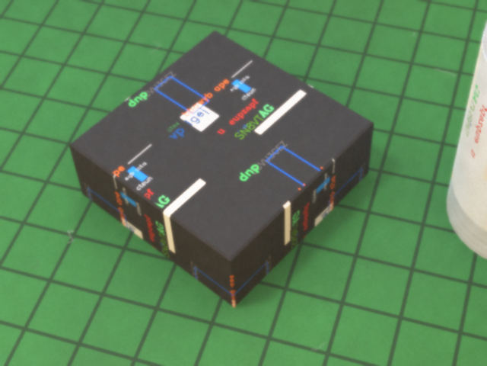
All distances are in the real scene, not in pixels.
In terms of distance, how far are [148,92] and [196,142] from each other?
31 mm

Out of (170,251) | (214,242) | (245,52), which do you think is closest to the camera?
(214,242)

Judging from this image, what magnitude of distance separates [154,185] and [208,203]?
0.79 inches

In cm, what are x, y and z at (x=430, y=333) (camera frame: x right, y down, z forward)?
(6.2, 5.0, 30.8)

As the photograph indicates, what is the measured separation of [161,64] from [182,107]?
2.46 inches

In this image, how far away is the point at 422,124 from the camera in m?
0.37

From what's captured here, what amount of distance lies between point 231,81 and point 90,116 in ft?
0.22

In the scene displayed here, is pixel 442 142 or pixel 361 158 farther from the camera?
pixel 442 142

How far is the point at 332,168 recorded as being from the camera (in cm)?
32.0

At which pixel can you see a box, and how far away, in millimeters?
(224, 163), 318 millimeters

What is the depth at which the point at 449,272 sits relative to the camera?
32.3cm

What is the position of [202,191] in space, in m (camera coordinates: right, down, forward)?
(-0.014, 0.003, 0.311)

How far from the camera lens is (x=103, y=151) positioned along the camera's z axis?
0.32 m

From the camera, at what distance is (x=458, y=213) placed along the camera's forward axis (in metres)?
0.33

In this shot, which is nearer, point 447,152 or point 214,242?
point 214,242

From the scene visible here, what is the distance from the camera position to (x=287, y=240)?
32.2cm

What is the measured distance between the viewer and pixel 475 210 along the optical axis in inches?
12.34

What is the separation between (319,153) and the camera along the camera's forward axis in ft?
1.05
